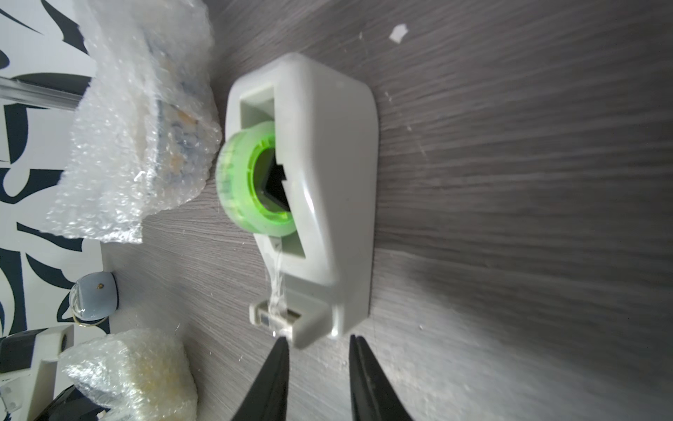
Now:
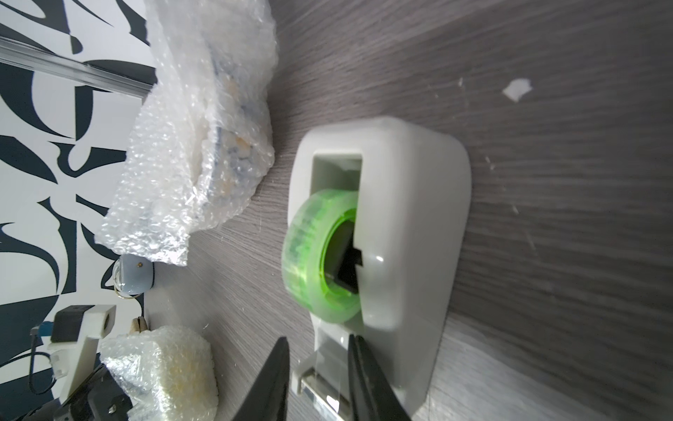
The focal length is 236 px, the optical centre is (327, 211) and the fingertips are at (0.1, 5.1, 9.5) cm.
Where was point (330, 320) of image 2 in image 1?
[271, 234]
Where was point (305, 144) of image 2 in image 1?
[233, 93]
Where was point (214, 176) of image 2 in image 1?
[160, 148]
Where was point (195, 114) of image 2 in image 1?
[134, 92]
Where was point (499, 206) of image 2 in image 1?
[399, 129]
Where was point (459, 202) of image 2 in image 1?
[367, 128]
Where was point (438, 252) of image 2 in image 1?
[353, 168]
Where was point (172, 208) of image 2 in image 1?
[121, 186]
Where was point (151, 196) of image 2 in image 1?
[97, 177]
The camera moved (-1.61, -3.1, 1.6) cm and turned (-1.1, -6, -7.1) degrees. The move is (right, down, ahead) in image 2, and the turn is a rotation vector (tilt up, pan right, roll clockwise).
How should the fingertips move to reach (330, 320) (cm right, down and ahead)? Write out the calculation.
In image 1: (271, 234)
Lens distortion: small
Without the rotation = (271, 234) rotated by (1.1, 6, 7.1) degrees = (294, 224)
Parallax in y = 224 - 320 = -96 px
Pixels from centre = 224 - 211 = 13 px
Depth = (focal length * move down - pixels from centre * move ahead) / parallax = (236 * (-3.1) - 13 * 1.6) / (-96) = (-731.6 - 20.8) / (-96) = -752.4 / (-96) = 7.8 cm
Right of the camera: about 0.1 cm
Down from the camera: about 3.4 cm
Offset = (right, down, depth) - fingertips = (0.1, 3.4, 7.8) - (0.1, 5.1, 9.5) = (0.0, -1.7, -1.7) cm
Between the fingers? no
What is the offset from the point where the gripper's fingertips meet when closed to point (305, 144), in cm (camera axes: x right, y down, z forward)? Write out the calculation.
In image 1: (233, 93)
Lens distortion: small
Without the rotation = (233, 93) rotated by (1.1, 6, 7.1) degrees = (275, 82)
Parallax in y = 82 - 144 = -62 px
Pixels from centre = 82 - 211 = -129 px
Depth = (focal length * move down - pixels from centre * move ahead) / parallax = (236 * (-3.1) - (-129) * 1.6) / (-62) = (-731.6 - (-206.4)) / (-62) = -525.2 / (-62) = 8.5 cm
Right of the camera: about -0.8 cm
Down from the camera: about -2.2 cm
Offset = (right, down, depth) - fingertips = (-0.8, -2.2, 8.5) - (0.1, 5.1, 9.5) = (-0.9, -7.3, -1.0) cm
Between the fingers? no
